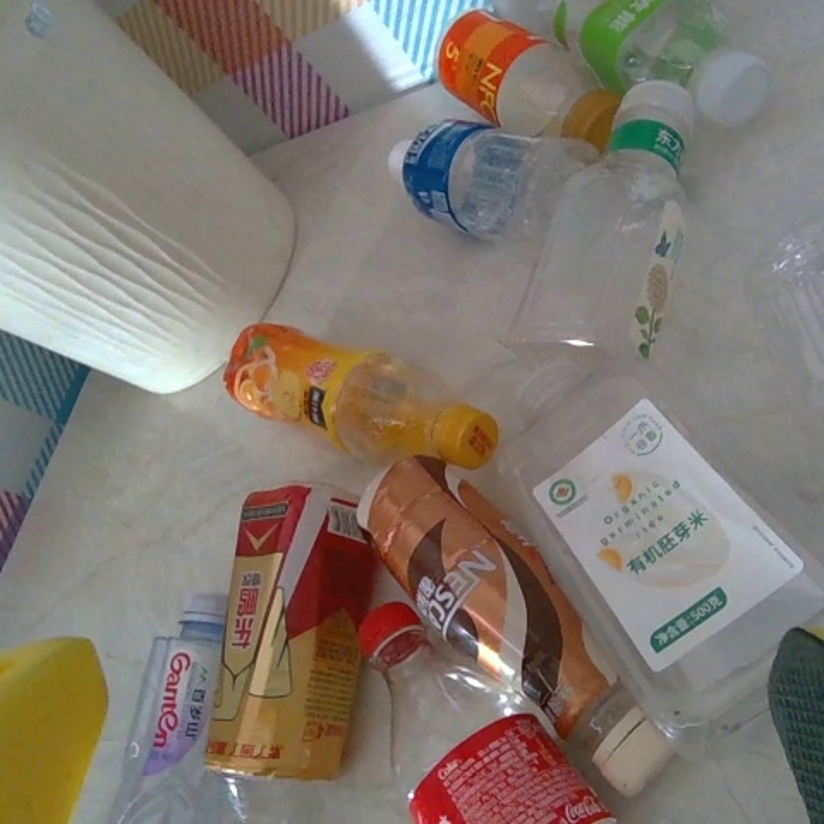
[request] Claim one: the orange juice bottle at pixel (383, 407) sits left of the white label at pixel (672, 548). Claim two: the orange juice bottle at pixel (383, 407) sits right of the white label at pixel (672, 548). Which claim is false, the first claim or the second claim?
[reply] the second claim
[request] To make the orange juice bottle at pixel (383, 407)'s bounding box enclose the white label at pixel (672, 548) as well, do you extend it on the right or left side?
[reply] right
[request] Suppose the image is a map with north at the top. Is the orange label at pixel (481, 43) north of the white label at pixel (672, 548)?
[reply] yes
